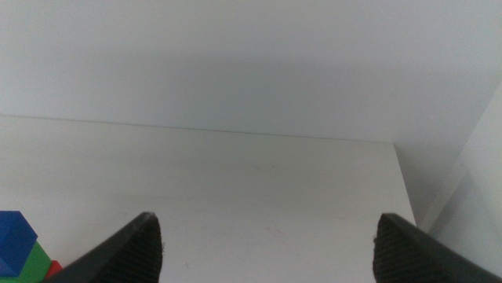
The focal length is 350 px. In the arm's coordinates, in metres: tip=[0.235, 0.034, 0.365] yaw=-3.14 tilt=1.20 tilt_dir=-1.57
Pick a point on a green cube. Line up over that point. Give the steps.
Green cube: at (33, 263)
Going straight down, the gripper lands: below the image
Error right in the image ≈ -0.262 m
Error up in the image ≈ 0.150 m
Image right, in the arm's axes = (cos(yaw), sin(yaw)) = (cos(-3.14), sin(-3.14)) = (-1.000, -0.002)
Image up, in the arm's axes = (-sin(yaw), cos(yaw)) = (0.002, -1.000)
Move = error right × image right + error up × image up = -0.262 × (-1.000, -0.002) + 0.150 × (0.002, -1.000) = (0.262, -0.149) m
Target = tip + move = (0.235, 0.034) + (0.262, -0.149) = (0.497, -0.115) m
Length of the move = √(0.262² + (-0.149)²) = 0.301 m
Already lined up (within 0.02 m)? 0.301 ≥ 0.02, so no
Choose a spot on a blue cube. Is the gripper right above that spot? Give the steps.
Blue cube: at (14, 240)
Going straight down, the gripper lands: below the image
Error right in the image ≈ -0.261 m
Error up in the image ≈ 0.147 m
Image right, in the arm's axes = (cos(yaw), sin(yaw)) = (cos(-3.14), sin(-3.14)) = (-1.000, -0.002)
Image up, in the arm's axes = (-sin(yaw), cos(yaw)) = (0.002, -1.000)
Move = error right × image right + error up × image up = -0.261 × (-1.000, -0.002) + 0.147 × (0.002, -1.000) = (0.261, -0.146) m
Target = tip + move = (0.235, 0.034) + (0.261, -0.146) = (0.496, -0.112) m
Length of the move = √(0.261² + (-0.146)²) = 0.299 m
Lined up (within 0.02 m)? 0.299 ≥ 0.02, so no
